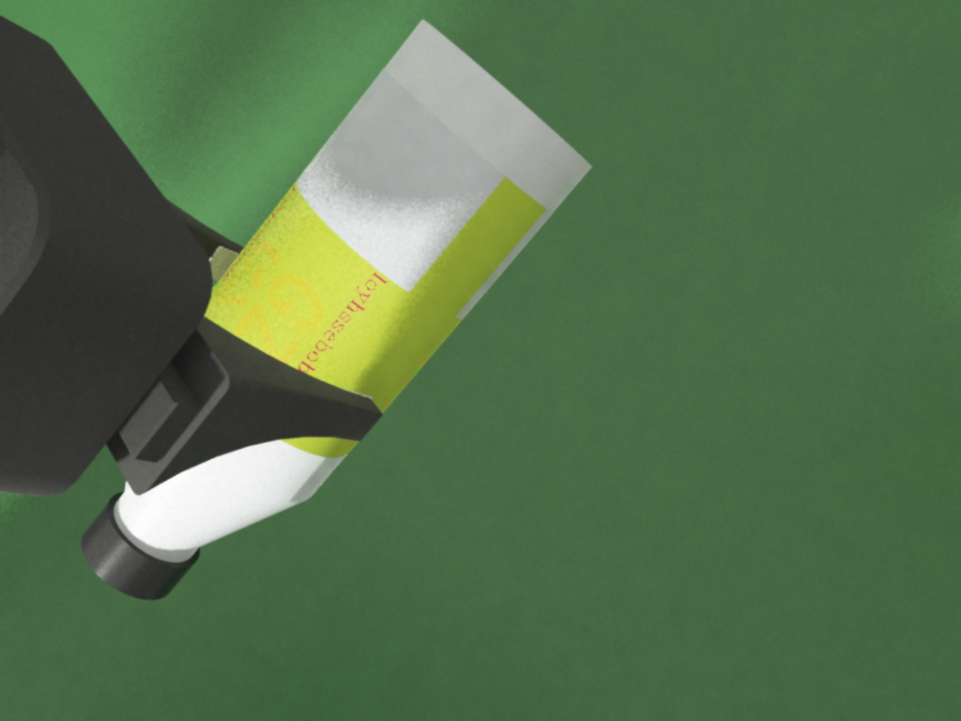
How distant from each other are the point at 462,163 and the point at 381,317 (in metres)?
0.04

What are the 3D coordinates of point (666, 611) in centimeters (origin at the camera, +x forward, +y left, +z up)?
(128.4, -24.5, -33.0)

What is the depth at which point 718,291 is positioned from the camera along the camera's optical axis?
138.2 centimetres

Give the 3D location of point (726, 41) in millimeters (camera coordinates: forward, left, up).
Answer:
(1475, -372, 482)

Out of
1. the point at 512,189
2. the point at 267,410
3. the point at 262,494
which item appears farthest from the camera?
the point at 262,494

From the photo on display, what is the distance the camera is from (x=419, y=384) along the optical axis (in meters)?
1.39

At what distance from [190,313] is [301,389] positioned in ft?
0.16

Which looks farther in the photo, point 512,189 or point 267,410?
point 512,189

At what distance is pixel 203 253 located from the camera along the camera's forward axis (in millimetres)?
170

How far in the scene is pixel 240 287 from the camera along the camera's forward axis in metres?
0.24

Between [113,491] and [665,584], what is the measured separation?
2.586ft

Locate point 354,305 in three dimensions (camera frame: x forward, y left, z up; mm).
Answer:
(233, 30, 13)

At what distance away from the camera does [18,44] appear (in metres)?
0.19

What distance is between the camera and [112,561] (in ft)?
0.87

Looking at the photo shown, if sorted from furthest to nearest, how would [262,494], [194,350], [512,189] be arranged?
[262,494] > [512,189] > [194,350]

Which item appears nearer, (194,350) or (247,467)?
(194,350)

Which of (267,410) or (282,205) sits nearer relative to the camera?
(267,410)

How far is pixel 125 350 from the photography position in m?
0.16

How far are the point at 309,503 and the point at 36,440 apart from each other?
123.1cm

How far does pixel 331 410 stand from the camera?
0.23 meters

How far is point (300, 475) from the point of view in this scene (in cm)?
25.4

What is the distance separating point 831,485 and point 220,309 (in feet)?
3.93

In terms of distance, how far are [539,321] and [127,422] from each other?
123.6cm
